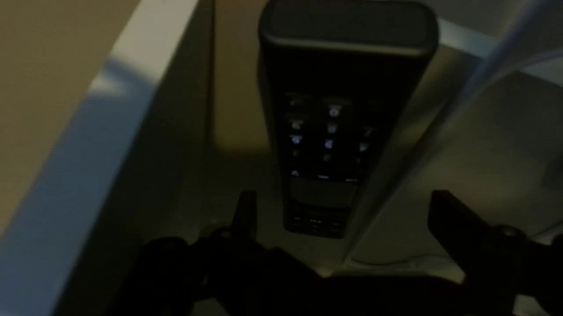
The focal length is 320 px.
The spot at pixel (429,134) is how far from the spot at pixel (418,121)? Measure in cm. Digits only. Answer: 0.8
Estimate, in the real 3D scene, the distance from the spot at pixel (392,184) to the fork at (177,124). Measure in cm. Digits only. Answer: Not in frame.
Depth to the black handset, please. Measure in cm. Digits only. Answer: 10.9
